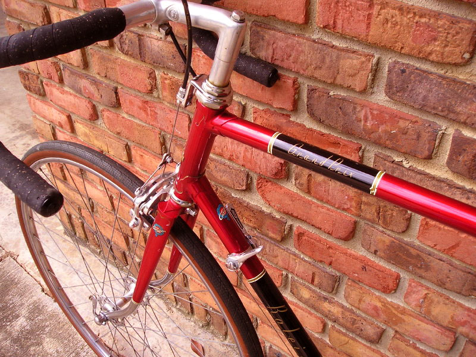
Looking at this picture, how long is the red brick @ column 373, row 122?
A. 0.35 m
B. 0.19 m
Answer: B. 0.19 m
